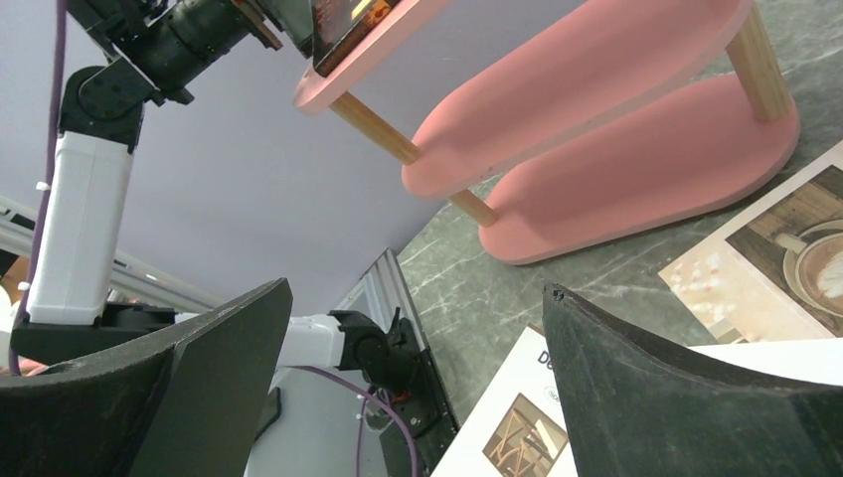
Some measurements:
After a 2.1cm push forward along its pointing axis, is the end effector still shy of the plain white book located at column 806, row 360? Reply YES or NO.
YES
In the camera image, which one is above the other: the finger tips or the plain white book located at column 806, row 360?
the finger tips
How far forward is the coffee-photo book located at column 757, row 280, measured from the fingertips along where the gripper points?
11cm
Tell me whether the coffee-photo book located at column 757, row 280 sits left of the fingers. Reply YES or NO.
NO
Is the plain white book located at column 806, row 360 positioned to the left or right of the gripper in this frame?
right
